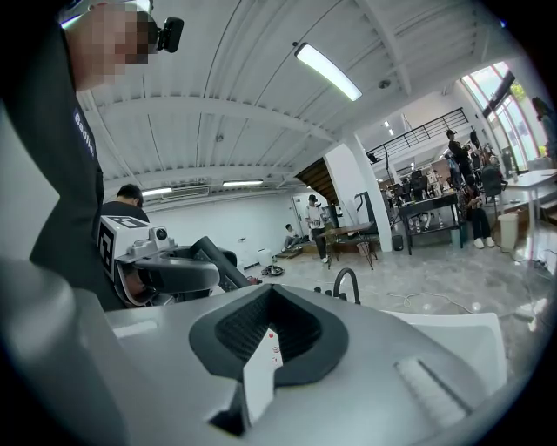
The camera sees the surface at (192, 116) at a depth of 4.6 feet.
From the lens, the surface at (231, 182) is about 10.6 feet away.
Measured from the camera, the closer of the surface at (204, 117) and the surface at (348, 224) is the surface at (204, 117).
Along the camera's viewing axis, the surface at (332, 253) is 10.6 feet out.
The surface at (218, 171) sits 9.7 feet from the camera.
The distance between the camera and the surface at (381, 279) comes out to 5.0 feet.
